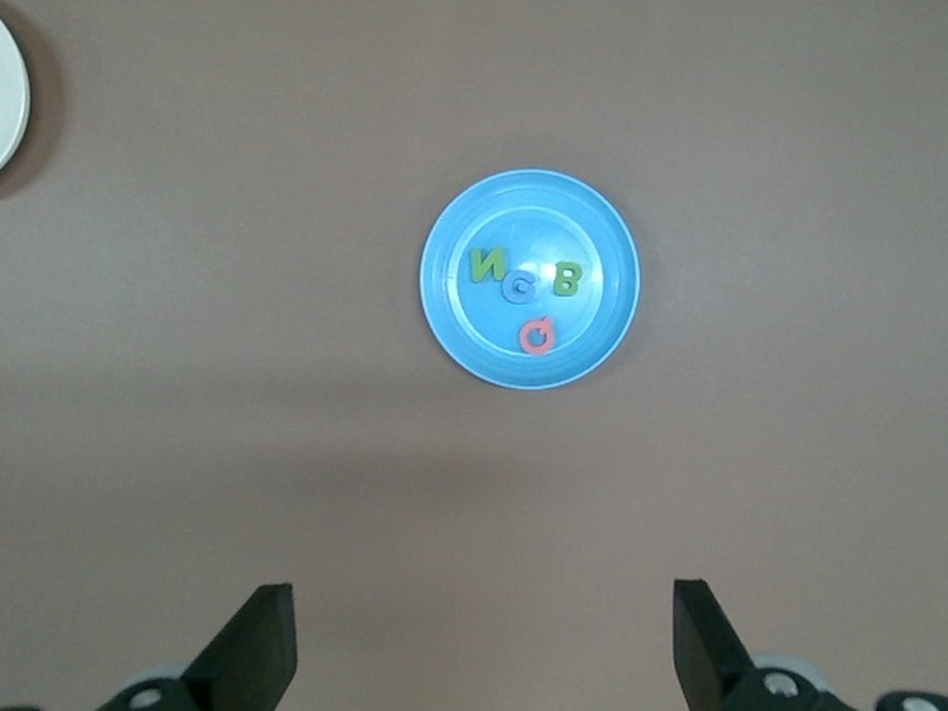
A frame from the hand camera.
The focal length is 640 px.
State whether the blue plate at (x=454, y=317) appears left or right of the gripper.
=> left
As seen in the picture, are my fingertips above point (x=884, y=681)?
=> yes
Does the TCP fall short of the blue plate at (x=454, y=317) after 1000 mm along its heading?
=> no
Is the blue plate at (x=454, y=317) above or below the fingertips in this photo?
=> above
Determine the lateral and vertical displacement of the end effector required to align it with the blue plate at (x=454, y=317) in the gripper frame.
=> 51 mm left, 48 mm up
